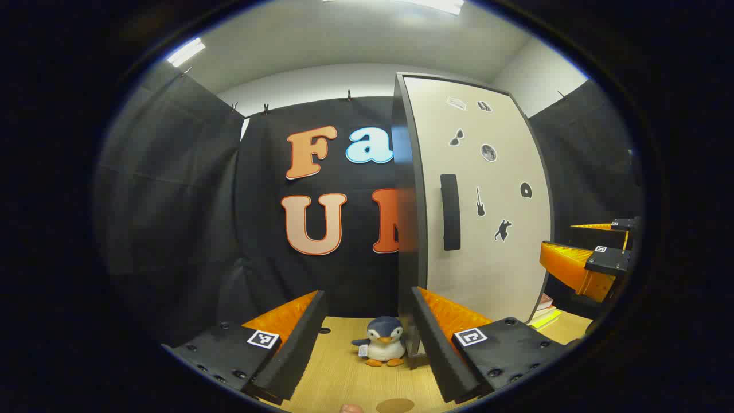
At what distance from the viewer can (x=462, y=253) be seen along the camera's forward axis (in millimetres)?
292

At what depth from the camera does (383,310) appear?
0.711 meters

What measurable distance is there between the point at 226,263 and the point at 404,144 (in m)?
0.880

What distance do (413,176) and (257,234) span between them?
0.790 meters

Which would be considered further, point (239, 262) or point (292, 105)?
point (292, 105)

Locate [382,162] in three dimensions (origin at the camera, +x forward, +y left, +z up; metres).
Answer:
(0.792, -0.075, 0.235)

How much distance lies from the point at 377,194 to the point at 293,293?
666 mm

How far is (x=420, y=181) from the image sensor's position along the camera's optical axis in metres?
0.316

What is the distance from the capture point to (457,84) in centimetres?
33.8

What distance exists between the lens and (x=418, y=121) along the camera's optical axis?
1.076 ft

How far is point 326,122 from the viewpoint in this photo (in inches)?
34.06

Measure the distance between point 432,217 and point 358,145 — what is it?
2.133 feet

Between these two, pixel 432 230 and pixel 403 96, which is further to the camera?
pixel 403 96

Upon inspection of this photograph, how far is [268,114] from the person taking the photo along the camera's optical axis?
88.1 cm

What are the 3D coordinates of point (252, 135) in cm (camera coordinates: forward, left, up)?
(84.4, 67.0, 49.3)

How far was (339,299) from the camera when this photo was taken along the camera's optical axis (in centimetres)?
72.9

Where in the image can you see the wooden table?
(339,373)

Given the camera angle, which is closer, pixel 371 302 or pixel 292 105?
pixel 371 302

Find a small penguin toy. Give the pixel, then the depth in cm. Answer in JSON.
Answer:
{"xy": [381, 342], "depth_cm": 35.8}
